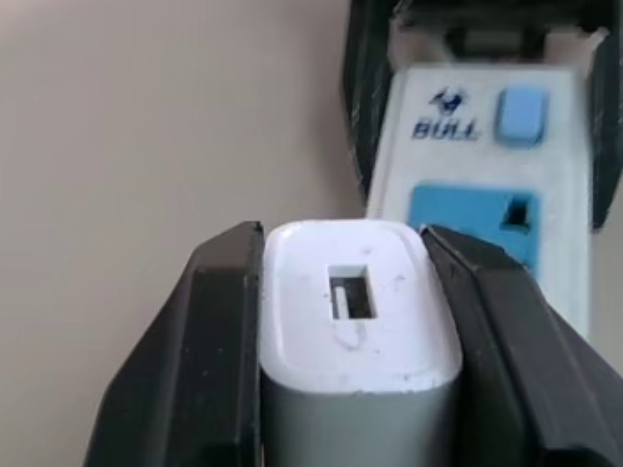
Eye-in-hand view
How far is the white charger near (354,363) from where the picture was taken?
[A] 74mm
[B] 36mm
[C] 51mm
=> [A] 74mm
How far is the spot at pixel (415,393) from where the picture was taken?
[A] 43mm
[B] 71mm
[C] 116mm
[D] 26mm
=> [B] 71mm
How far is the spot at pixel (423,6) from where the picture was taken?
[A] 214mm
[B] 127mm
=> [A] 214mm
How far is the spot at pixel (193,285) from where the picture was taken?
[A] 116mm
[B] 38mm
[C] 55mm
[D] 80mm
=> [D] 80mm
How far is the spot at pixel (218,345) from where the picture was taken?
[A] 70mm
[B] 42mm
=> [A] 70mm
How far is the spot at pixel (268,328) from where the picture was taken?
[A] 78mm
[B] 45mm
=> [A] 78mm
